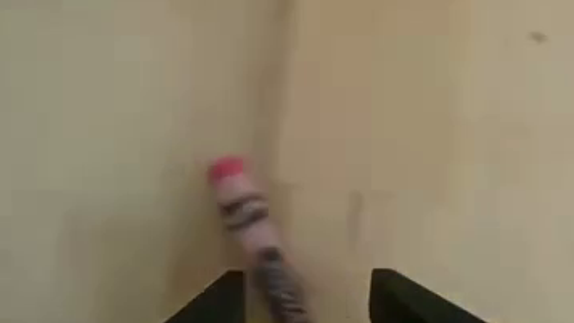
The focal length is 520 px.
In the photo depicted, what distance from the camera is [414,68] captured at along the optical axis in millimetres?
135

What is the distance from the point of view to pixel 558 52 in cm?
14.4

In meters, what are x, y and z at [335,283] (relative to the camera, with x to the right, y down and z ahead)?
(0.011, 0.029, 0.122)

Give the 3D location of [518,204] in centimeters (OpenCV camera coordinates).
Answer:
(5.9, 1.1, 13.4)

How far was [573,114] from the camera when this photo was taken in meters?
0.142

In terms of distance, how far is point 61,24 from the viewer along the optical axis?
120mm

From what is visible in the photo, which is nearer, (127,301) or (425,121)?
(127,301)

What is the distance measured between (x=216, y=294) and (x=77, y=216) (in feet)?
0.144

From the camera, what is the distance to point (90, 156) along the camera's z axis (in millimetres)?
116

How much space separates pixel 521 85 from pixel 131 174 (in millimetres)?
102

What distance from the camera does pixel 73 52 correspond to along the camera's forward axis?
0.119 meters

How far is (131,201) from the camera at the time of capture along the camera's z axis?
11.6 centimetres

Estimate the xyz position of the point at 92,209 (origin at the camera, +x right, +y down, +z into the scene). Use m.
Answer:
(-0.043, 0.011, 0.114)

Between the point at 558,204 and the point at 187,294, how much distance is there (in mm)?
97

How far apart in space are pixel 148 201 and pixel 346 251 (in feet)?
0.156

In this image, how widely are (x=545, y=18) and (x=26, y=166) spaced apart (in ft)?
0.449

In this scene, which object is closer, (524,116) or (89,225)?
(89,225)

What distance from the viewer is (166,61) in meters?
0.123

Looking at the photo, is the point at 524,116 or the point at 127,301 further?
the point at 524,116

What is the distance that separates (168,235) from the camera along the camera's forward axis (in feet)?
0.382
